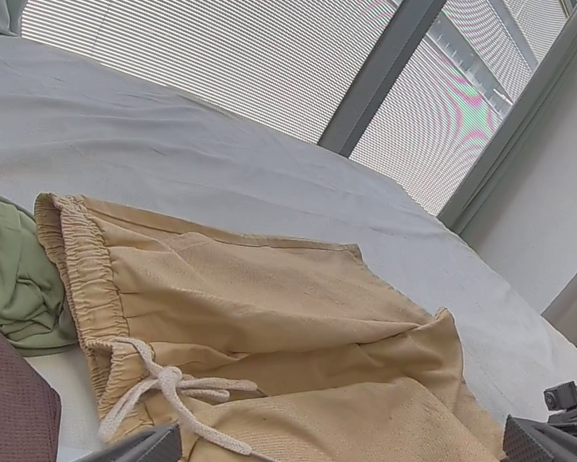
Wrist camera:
Along the camera's viewing axis, the surface at (150, 405) is 181 mm out.
The surface at (257, 343) sits 245 mm from the camera.
In terms of distance to the camera, between the surface at (190, 372) and the surface at (519, 265) the larger belongs to the surface at (519, 265).
By my estimate, the surface at (480, 327) is 590 mm from the camera.
distance from the surface at (190, 372) to the surface at (150, 405) is roughly 41 mm
In camera coordinates, the surface at (407, 248) has a depth of 804 mm.
The surface at (561, 73) sits 1598 mm from the camera.
